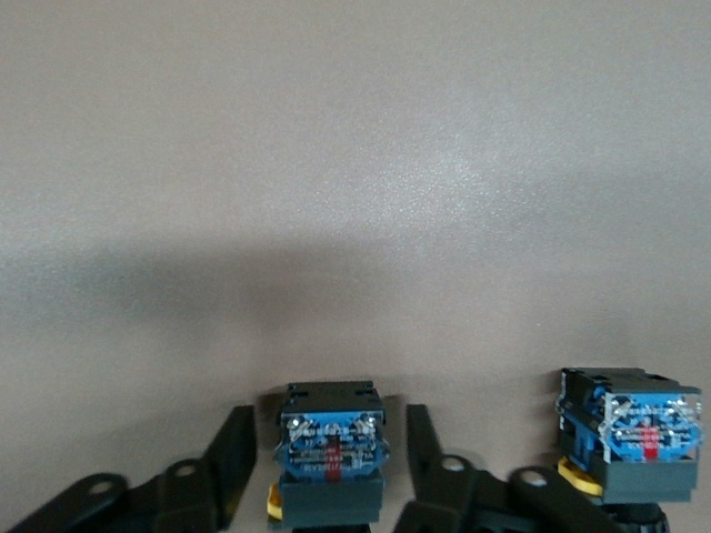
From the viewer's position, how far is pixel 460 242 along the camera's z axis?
160 millimetres

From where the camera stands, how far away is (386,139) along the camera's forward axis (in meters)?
0.16

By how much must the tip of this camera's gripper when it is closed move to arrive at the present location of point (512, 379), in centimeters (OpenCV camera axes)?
(7.0, -1.7, 0.1)

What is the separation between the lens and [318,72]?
6.01 inches

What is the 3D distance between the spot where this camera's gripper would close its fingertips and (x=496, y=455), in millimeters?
66

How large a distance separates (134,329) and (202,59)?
0.10 metres

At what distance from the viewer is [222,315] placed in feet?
0.51

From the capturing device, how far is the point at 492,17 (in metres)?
0.15

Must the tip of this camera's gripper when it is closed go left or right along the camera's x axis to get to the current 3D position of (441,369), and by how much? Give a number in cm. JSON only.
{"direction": "right", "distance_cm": 4.2}

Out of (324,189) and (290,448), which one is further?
(324,189)

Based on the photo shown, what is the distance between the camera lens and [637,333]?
168 millimetres

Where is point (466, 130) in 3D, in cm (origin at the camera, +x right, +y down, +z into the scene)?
(4.0, -5.1, 15.7)

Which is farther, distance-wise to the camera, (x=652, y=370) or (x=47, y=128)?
(x=652, y=370)

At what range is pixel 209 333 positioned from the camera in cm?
15.7

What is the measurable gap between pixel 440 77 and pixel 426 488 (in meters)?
0.13

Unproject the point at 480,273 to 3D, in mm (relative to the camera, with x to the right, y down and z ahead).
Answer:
(46, 2, 162)

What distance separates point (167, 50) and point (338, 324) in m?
0.11

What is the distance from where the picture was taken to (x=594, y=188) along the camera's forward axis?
16.2 cm

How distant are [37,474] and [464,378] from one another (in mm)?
162

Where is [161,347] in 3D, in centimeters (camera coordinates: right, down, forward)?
(-7.1, 2.9, 15.6)

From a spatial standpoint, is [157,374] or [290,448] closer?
[290,448]

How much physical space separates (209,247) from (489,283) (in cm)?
10.4

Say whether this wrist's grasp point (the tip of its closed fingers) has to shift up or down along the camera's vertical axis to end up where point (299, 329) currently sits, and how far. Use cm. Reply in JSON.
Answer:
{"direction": "up", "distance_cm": 3.7}

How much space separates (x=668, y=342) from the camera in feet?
0.55
